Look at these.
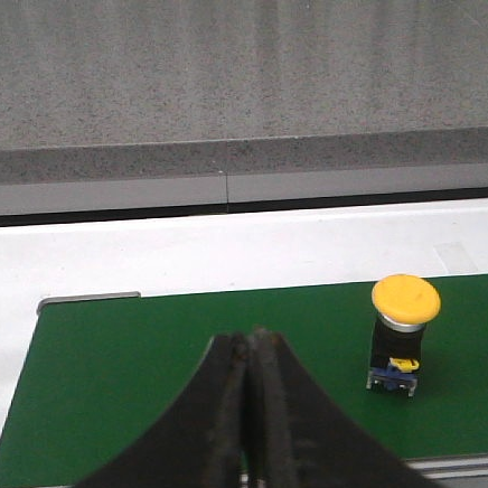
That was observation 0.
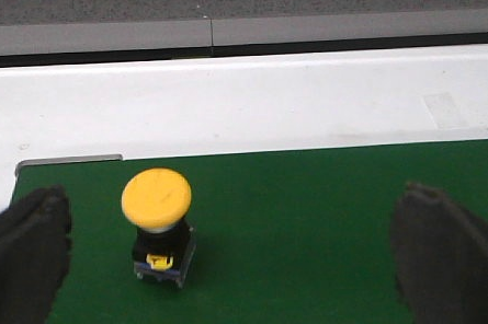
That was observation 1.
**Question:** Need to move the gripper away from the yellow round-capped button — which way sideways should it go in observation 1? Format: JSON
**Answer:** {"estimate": "right"}

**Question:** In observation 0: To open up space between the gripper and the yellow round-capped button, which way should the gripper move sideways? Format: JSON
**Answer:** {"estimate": "left"}

